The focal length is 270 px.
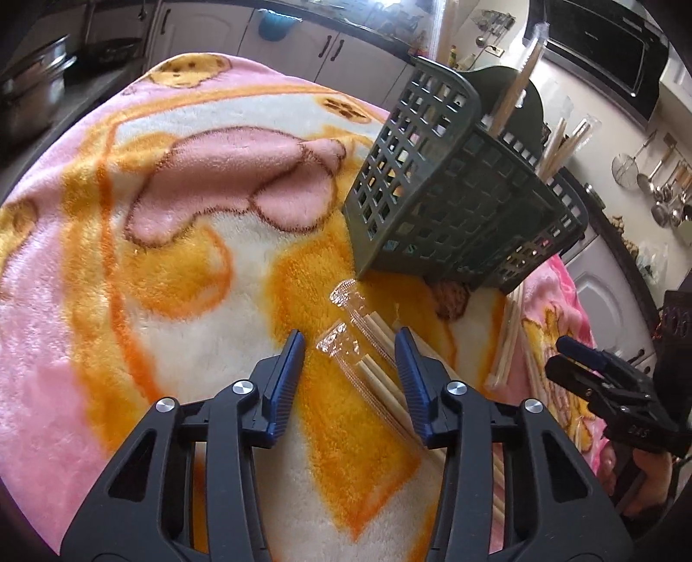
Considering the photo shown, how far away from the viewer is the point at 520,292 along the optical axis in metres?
0.237

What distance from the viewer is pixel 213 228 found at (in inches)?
5.19

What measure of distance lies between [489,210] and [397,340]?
8.9 centimetres

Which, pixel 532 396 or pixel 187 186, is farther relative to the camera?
pixel 532 396

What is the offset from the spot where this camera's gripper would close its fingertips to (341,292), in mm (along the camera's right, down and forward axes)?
(-2, -25, 15)

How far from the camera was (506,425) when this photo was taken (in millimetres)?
62

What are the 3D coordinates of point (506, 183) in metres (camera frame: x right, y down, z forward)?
(0.084, -0.048, 0.115)

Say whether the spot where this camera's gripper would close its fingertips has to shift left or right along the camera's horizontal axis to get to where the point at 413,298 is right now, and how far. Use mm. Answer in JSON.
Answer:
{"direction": "right", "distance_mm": 44}

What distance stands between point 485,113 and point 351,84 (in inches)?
51.28

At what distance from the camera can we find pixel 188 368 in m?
0.089

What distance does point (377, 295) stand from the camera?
0.514 feet

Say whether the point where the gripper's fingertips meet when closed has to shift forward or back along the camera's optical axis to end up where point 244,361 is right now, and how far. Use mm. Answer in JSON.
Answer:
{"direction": "back", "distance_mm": 28}

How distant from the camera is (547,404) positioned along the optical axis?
0.561 ft

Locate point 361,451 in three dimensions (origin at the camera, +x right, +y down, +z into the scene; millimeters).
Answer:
(7, 78, 99)

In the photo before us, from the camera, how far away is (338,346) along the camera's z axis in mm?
126

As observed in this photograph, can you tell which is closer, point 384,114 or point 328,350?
point 328,350

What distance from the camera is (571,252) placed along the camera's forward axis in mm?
571

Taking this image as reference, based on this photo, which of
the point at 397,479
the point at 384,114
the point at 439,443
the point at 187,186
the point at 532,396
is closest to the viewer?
the point at 439,443

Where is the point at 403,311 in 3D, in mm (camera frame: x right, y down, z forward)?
(35, 21, 159)

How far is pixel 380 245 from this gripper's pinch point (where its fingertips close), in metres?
0.056

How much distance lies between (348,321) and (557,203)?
0.161 metres

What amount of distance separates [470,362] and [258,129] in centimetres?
26.1

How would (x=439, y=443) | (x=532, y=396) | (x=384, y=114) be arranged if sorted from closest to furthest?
(x=439, y=443) < (x=532, y=396) < (x=384, y=114)

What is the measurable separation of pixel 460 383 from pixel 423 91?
0.138 meters

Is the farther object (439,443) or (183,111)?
(183,111)

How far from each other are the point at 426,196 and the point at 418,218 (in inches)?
0.59

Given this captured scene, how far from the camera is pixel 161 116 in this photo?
0.170m
